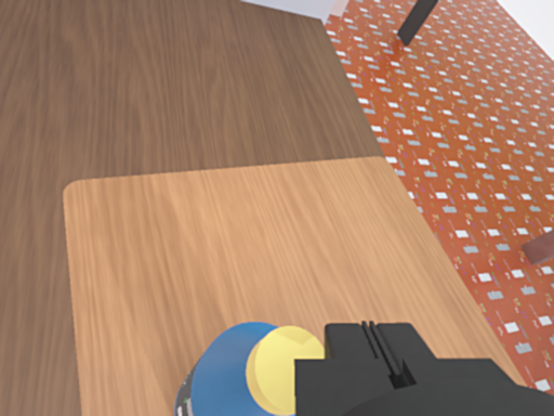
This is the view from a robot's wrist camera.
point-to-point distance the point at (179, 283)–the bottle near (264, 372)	7.3 inches
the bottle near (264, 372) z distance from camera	5.0 inches
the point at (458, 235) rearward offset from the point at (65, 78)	58.6 inches
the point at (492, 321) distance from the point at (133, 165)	71.1 inches
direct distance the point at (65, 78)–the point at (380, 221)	15.2 inches
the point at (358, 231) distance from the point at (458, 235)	67.7 inches
